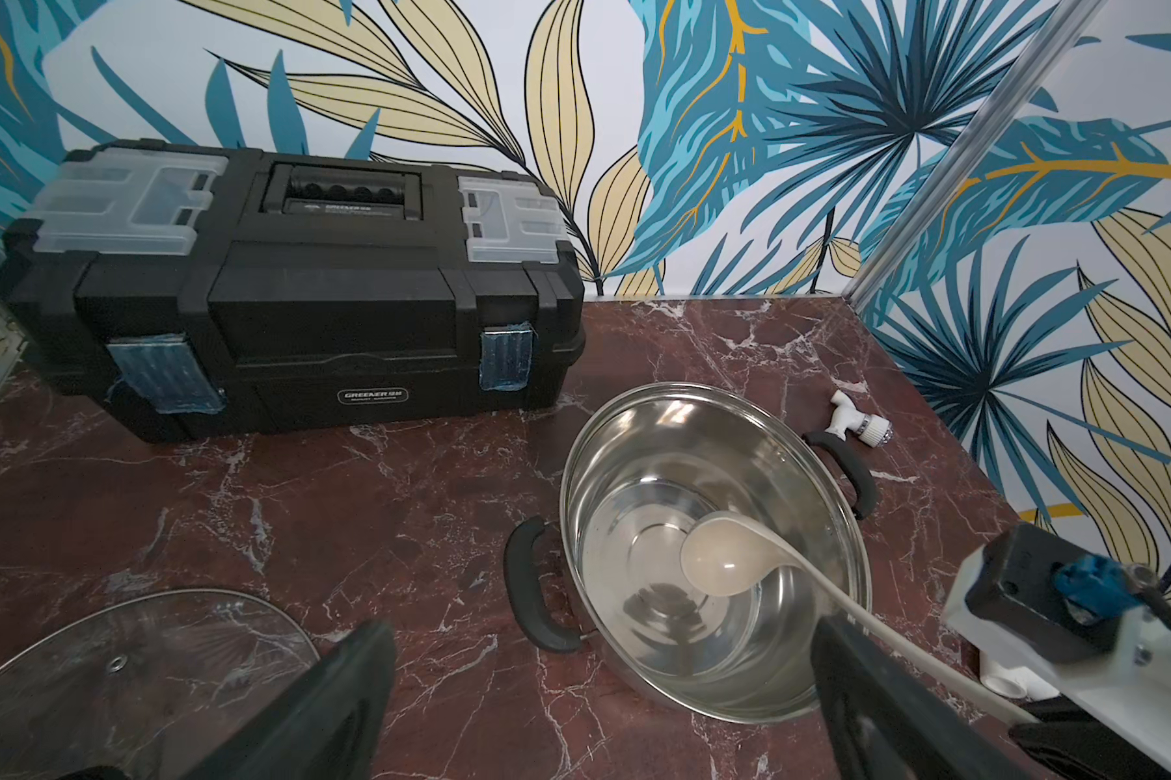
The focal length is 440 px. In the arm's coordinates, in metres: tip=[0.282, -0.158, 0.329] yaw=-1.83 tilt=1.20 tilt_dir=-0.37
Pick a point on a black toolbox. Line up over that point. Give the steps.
Black toolbox: pixel (282, 297)
Spot straight below the gripper: (491, 749)
Error right in the picture ~ -0.201 m
Error up in the picture ~ 0.236 m
Picture right, in the arm's axes = (cos(yaw), sin(yaw)) = (cos(-1.83), sin(-1.83)) = (-0.256, -0.967)
Picture up, in the arm's axes = (-sin(yaw), cos(yaw)) = (0.967, -0.256)
Move = error right * picture right + error up * picture up = -0.201 * (-0.256, -0.967) + 0.236 * (0.967, -0.256) = (0.280, 0.134) m
Goal = tip + move = (0.282, -0.158) + (0.280, 0.134) = (0.562, -0.024) m
Distance to move = sqrt(0.280**2 + 0.134**2) = 0.310 m
Lined up to begin with (within 0.02 m)? 0.310 >= 0.02, so no
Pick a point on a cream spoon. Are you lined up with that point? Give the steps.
Cream spoon: pixel (718, 560)
Spot straight below the gripper: (491, 749)
Error right in the picture ~ 0.167 m
Error up in the picture ~ 0.117 m
Picture right, in the arm's axes = (cos(yaw), sin(yaw)) = (cos(-1.83), sin(-1.83)) = (-0.256, -0.967)
Picture up, in the arm's axes = (-sin(yaw), cos(yaw)) = (0.967, -0.256)
Move = error right * picture right + error up * picture up = 0.167 * (-0.256, -0.967) + 0.117 * (0.967, -0.256) = (0.070, -0.191) m
Goal = tip + move = (0.282, -0.158) + (0.070, -0.191) = (0.352, -0.349) m
Distance to move = sqrt(0.070**2 + (-0.191)**2) = 0.203 m
Lined up (within 0.02 m)? 0.203 >= 0.02, so no
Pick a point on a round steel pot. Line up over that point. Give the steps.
Round steel pot: pixel (838, 498)
Spot straight below the gripper: (491, 749)
Error right in the picture ~ 0.273 m
Error up in the picture ~ 0.163 m
Picture right, in the arm's axes = (cos(yaw), sin(yaw)) = (cos(-1.83), sin(-1.83)) = (-0.256, -0.967)
Picture up, in the arm's axes = (-sin(yaw), cos(yaw)) = (0.967, -0.256)
Move = error right * picture right + error up * picture up = 0.273 * (-0.256, -0.967) + 0.163 * (0.967, -0.256) = (0.088, -0.306) m
Goal = tip + move = (0.282, -0.158) + (0.088, -0.306) = (0.370, -0.464) m
Distance to move = sqrt(0.088**2 + (-0.306)**2) = 0.318 m
Lined up to begin with (within 0.02 m)? 0.318 >= 0.02, so no
